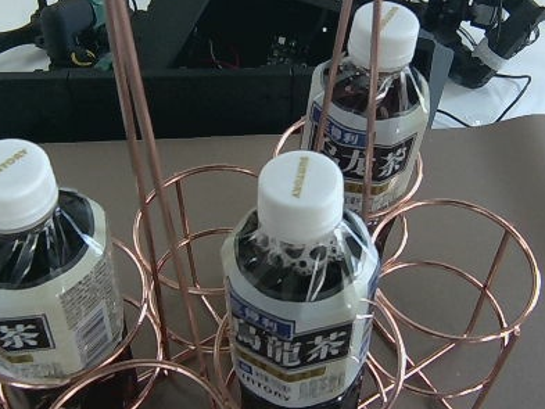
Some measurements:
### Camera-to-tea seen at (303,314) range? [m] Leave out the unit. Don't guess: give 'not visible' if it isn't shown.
0.234

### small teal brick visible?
Nope

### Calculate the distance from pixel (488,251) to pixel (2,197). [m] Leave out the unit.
0.357

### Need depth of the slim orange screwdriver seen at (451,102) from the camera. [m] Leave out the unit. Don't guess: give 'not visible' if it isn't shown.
not visible

